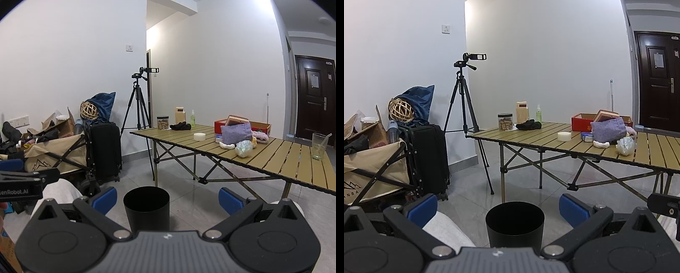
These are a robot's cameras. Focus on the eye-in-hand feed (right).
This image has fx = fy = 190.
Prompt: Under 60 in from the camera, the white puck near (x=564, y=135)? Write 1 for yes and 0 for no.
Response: 1

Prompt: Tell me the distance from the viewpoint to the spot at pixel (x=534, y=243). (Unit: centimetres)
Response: Around 59.1 cm

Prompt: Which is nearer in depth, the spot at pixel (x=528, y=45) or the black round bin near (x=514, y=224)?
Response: The black round bin near (x=514, y=224)

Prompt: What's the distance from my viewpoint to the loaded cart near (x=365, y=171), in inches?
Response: Around 27.9 in

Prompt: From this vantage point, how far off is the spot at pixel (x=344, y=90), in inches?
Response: Around 35.9 in

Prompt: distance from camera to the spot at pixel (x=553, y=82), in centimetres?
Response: Around 232.8 cm

